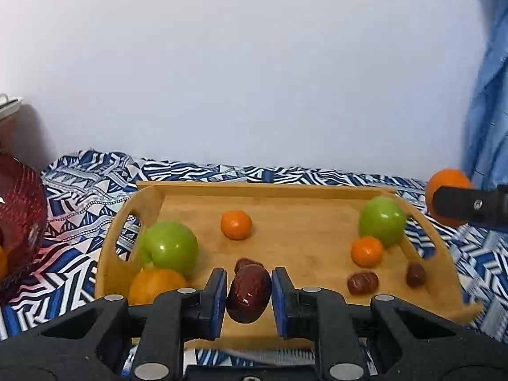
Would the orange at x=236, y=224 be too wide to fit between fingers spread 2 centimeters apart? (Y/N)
Y.

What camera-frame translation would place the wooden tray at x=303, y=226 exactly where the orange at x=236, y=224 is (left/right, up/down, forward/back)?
Left 7.9 centimeters, up 0.6 centimeters, back 3.8 centimeters.

